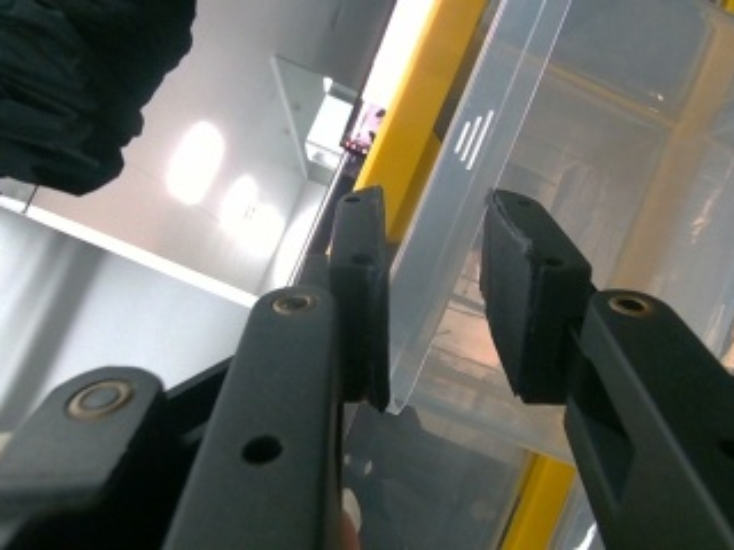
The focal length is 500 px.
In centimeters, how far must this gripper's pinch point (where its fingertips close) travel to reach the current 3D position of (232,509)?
6.9

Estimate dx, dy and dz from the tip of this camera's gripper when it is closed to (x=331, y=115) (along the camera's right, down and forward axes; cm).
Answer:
(-22.6, -97.5, 297.3)

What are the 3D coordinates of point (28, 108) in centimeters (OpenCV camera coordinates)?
(-84.3, -41.6, 129.8)

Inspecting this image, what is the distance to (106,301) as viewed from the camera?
1.57 metres

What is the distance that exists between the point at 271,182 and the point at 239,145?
26.9 centimetres

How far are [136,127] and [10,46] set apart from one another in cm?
31.4

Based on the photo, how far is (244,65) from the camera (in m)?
2.82

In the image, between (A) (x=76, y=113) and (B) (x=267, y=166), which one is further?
(B) (x=267, y=166)

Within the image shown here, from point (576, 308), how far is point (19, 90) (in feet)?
5.19

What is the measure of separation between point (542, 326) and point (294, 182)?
3.06 metres

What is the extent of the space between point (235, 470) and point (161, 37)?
1562mm

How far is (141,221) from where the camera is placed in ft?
8.17

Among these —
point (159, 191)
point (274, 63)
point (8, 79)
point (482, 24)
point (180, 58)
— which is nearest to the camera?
point (482, 24)

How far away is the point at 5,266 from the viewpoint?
1.56 meters

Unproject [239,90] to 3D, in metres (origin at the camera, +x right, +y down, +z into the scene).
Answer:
(-0.710, -1.037, 2.845)

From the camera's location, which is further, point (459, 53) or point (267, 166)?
point (267, 166)

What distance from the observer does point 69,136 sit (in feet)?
4.29

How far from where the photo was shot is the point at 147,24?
132.2cm

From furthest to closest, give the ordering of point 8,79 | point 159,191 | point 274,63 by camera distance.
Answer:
point 274,63
point 159,191
point 8,79

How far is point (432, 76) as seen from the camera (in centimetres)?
17.1

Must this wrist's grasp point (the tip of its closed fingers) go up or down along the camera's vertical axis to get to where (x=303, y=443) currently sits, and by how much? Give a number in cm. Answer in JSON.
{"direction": "down", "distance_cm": 2.3}

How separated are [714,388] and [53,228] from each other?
1816mm

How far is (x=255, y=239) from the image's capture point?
9.578 ft

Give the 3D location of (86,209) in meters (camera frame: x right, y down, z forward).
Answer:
(-1.222, -0.285, 2.251)

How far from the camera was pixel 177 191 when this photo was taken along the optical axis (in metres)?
2.77

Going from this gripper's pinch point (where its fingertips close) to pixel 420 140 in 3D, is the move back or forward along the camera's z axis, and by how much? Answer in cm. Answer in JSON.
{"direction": "forward", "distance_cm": 6.4}

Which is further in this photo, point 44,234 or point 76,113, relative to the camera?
point 44,234
